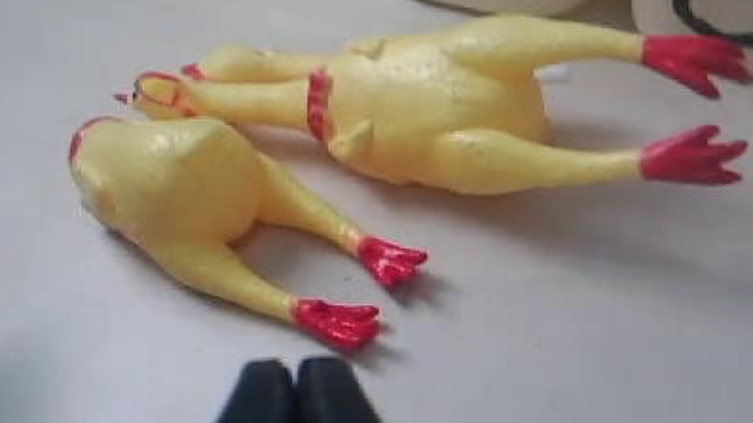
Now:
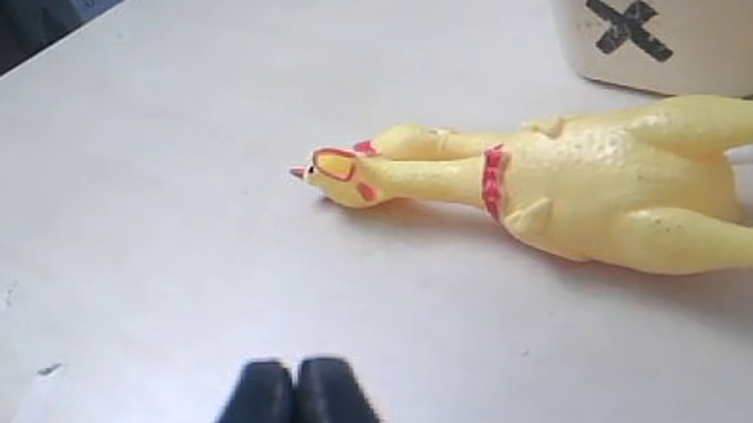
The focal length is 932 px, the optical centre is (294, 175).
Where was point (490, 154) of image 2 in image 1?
[314, 77]
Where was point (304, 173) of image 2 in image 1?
[128, 98]
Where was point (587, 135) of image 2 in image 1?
[405, 57]
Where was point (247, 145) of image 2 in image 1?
[68, 67]
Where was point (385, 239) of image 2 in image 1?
hidden
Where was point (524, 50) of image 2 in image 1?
out of view
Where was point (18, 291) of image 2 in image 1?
out of view
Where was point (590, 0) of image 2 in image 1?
out of view
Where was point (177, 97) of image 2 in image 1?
out of view
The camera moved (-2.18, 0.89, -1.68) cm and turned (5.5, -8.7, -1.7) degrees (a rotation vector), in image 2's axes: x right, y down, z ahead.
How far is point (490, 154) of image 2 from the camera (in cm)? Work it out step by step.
Same point in image 1: (314, 77)
Lens distortion: small
With the camera's turn undone = (314, 77) rotated by (-5.5, 8.7, 1.7) degrees = (458, 169)
Parallax in x = 458 - 490 = -32 px
Pixels from centre = 458 - 294 = 164 px
Depth = (focal length * move right - pixels from centre * move ahead) / parallax = (932 * (-2.18) - 164 * (-1.68)) / (-32) = (-2031.76 - (-275.52)) / (-32) = -1756.24 / (-32) = 54.9 cm
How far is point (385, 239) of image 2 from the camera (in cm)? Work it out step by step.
Same point in image 1: hidden, so can't triangulate
Depth by eye ≈ 60.3 cm
